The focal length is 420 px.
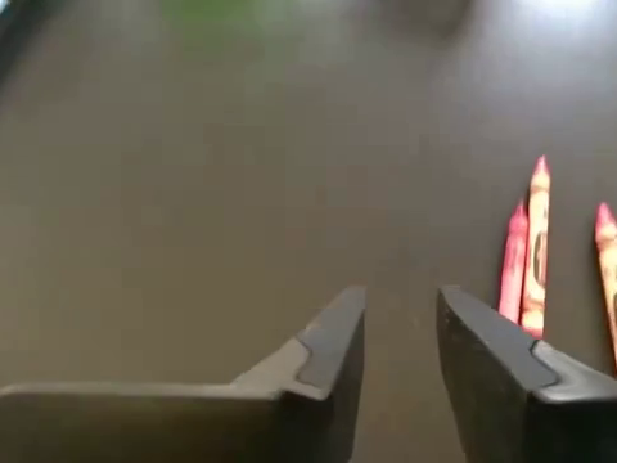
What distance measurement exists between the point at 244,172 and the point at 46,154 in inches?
5.14

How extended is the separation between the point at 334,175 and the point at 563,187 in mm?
114

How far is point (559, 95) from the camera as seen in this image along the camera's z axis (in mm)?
220

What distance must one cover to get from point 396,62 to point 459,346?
22.0cm

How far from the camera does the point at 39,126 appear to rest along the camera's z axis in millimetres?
285

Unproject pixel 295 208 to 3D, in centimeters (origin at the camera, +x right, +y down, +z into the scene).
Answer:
(-0.6, -1.1, 21.4)

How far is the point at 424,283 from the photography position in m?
0.18

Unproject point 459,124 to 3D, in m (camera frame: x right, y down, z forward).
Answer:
(0.084, -0.059, 0.222)

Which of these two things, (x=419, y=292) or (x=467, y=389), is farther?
(x=419, y=292)

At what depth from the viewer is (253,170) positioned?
23.3 centimetres

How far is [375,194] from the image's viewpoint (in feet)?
0.69

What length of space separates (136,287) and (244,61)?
0.541ft

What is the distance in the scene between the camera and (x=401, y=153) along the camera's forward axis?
0.720 ft

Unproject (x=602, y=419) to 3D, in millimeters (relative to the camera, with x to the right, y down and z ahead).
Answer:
(28, 18, 37)

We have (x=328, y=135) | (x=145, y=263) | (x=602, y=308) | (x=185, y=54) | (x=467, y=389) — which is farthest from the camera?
(x=185, y=54)

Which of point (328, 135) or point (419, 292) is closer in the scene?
point (419, 292)

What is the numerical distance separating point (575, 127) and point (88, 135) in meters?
0.28

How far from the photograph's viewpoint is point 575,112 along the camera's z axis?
0.21 m

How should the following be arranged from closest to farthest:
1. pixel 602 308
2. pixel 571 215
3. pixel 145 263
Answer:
pixel 602 308
pixel 571 215
pixel 145 263

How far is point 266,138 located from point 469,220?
123mm

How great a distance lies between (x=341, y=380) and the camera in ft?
0.23

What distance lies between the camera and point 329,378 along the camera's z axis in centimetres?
6.3
